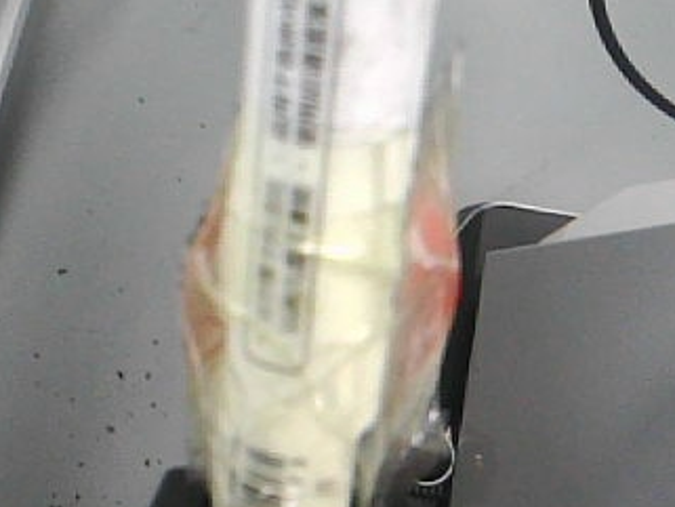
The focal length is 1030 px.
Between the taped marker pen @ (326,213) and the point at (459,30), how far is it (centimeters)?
113.4 centimeters.

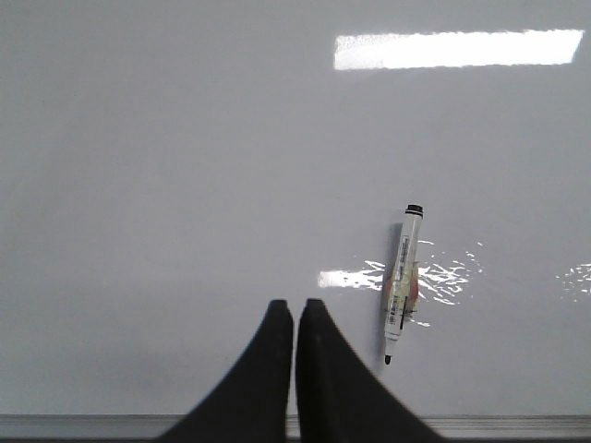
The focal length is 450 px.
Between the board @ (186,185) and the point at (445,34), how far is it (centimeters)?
29.3 centimeters.

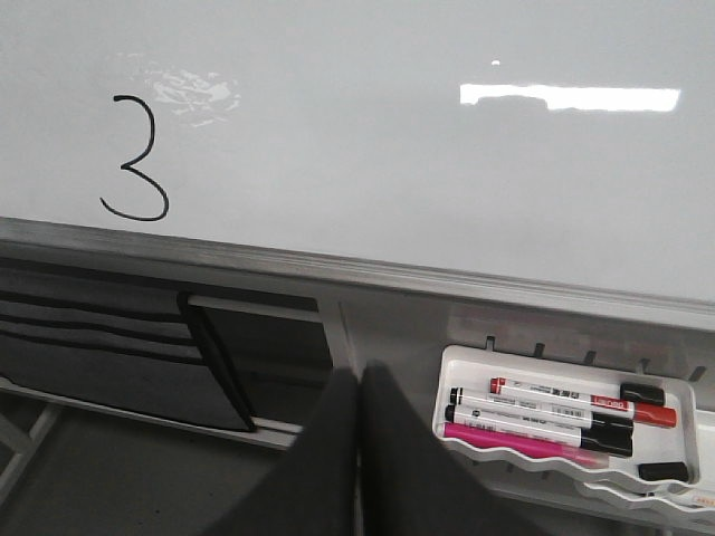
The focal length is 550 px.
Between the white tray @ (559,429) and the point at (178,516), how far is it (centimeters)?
93.4 centimeters.

